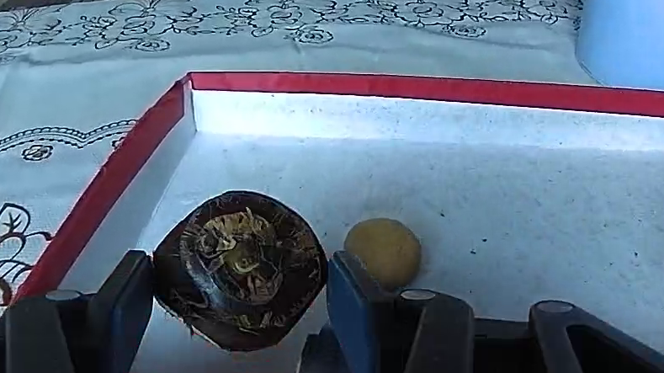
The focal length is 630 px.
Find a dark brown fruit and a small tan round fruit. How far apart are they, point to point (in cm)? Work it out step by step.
Dark brown fruit: at (238, 269), depth: about 14.6 cm
Small tan round fruit: at (388, 251), depth: about 21.7 cm
Gap across the image: about 5.4 cm
Depth gap = 21.7 - 14.6 = 7.1 cm
Straight-line distance = sqrt(gap across the image^2 + depth gap^2) = sqrt(5.4^2 + 7.1^2) = 8.9 cm
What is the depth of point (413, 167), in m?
0.297
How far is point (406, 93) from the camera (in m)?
0.310
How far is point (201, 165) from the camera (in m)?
0.311
